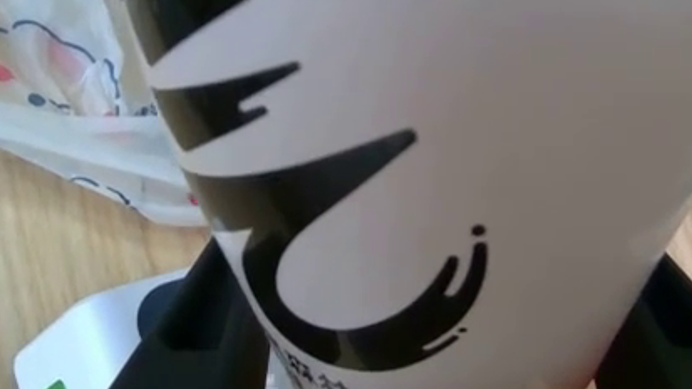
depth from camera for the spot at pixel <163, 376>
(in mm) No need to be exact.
76 millimeters
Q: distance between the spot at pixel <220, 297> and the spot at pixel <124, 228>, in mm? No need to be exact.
157 millimeters
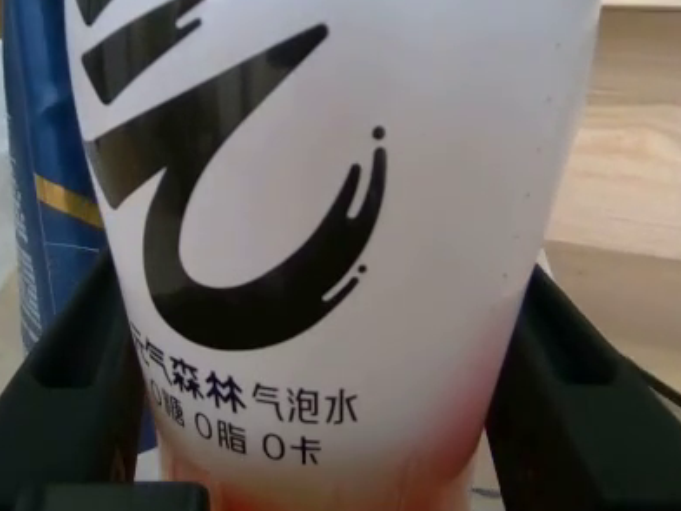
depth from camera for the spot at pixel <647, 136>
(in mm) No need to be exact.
395 millimeters
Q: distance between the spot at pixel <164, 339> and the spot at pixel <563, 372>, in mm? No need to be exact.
61 millimeters
